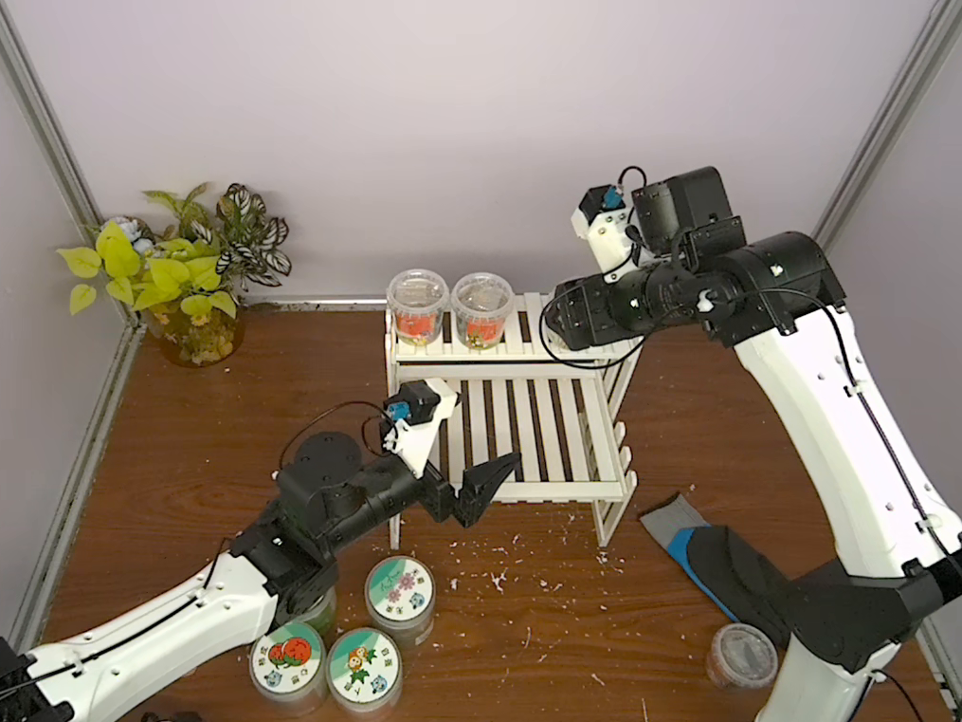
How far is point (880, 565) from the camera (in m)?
0.45
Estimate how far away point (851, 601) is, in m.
0.47
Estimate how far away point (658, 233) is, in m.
0.56
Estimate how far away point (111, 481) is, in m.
1.03
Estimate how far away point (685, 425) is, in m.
1.08
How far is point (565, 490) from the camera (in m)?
0.86
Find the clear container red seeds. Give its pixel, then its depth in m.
(418, 297), 0.768 m
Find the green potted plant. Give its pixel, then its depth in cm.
(187, 276), 97.8 cm
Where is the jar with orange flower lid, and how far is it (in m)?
(365, 667), 0.760 m
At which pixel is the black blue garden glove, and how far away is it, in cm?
(716, 552), 92.3 cm
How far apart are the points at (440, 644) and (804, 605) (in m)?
0.46
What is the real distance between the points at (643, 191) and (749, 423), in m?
0.67
